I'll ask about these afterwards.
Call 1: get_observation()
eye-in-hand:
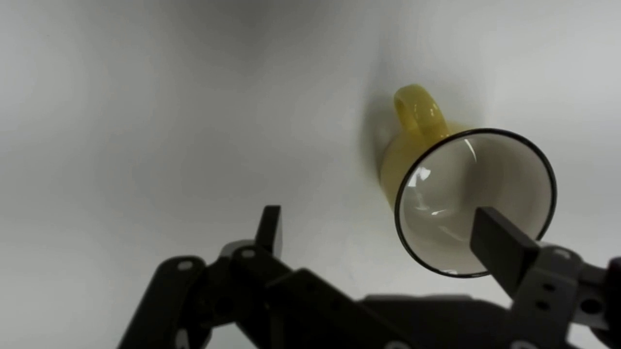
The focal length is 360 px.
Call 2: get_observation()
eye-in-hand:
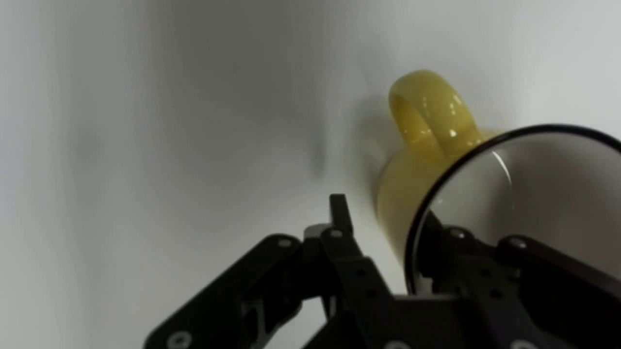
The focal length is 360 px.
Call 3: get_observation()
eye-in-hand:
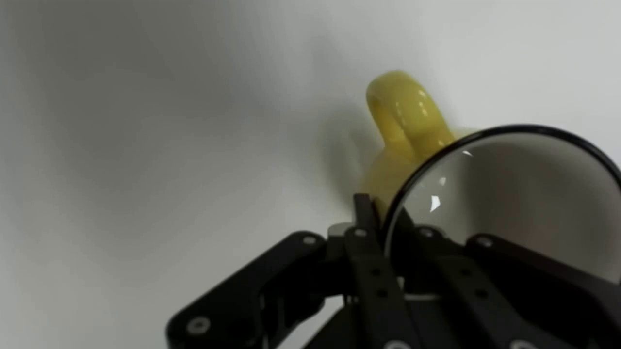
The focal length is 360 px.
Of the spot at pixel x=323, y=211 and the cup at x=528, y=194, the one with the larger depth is the spot at pixel x=323, y=211.
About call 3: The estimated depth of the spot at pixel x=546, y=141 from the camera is 0.139 m.
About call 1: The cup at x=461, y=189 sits 0.295 m from the camera.
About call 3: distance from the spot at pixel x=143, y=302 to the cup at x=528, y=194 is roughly 0.237 m
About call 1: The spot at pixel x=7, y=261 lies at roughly 0.329 m from the camera.
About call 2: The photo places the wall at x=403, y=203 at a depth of 0.169 m.
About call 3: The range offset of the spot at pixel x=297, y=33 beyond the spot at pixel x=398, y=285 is 0.112 m.
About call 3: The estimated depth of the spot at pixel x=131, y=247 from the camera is 0.222 m.
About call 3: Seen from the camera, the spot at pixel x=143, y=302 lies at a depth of 0.231 m.
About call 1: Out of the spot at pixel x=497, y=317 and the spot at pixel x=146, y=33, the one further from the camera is the spot at pixel x=146, y=33.
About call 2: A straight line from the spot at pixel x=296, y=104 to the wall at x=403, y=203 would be 0.083 m long.
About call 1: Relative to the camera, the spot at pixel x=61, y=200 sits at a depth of 0.311 m.
